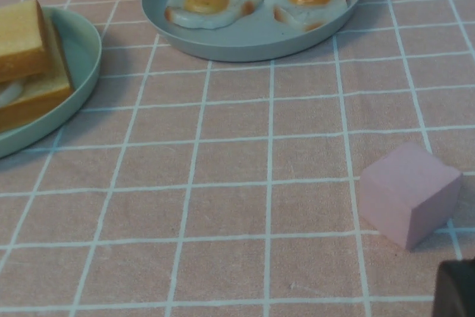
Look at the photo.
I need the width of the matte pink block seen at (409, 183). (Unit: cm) 5.1 cm
